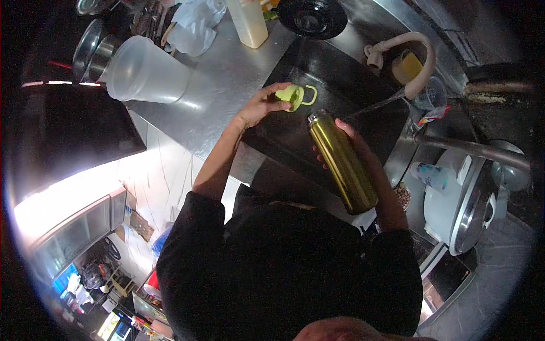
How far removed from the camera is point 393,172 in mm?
515

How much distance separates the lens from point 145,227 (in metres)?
1.786

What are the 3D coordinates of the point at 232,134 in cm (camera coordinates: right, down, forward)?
(-9.5, -6.5, 35.3)

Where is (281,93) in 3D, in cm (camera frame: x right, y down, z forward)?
(0.9, -16.4, 36.9)

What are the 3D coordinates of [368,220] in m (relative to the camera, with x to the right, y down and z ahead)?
(0.321, 0.192, 0.535)

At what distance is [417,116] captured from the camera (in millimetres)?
451

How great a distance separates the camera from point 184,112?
0.476 m

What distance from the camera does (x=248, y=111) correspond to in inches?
13.70

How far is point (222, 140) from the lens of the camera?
35.1cm

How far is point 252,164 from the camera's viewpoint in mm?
521

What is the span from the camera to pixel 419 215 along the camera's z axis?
543 millimetres

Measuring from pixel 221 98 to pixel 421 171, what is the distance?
2.233 ft

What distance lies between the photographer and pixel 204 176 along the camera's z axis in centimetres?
34.1
